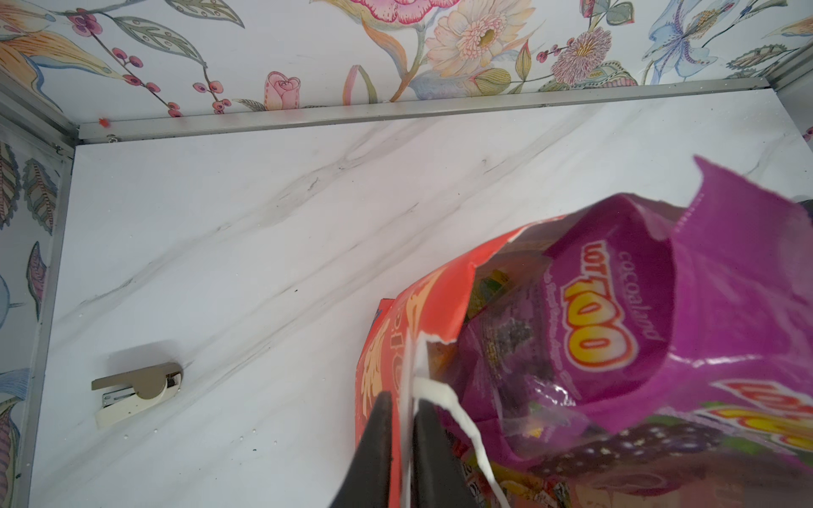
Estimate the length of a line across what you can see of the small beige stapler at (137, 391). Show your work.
Actual size ≈ 3.5 cm
Opposite edges: (133, 370), (142, 410)
Size in the image = √((142 − 133)² + (410 − 370)²) = 41 px
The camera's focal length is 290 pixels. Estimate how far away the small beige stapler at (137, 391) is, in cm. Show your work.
Depth = focal length × actual size ÷ size in the image = 290 × 3.5 ÷ 41 = 24.8 cm
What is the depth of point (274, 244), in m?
0.33
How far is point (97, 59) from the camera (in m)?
0.30
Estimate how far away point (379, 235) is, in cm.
35.0
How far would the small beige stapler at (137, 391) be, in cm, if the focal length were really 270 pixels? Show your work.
Depth = focal length × actual size ÷ size in the image = 270 × 3.5 ÷ 41 = 23.0 cm
